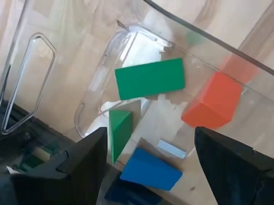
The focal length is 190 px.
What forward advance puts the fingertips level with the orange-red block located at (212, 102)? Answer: 0.054 metres
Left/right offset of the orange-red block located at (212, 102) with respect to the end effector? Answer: right 0.059 metres
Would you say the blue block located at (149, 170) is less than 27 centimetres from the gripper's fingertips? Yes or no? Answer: yes
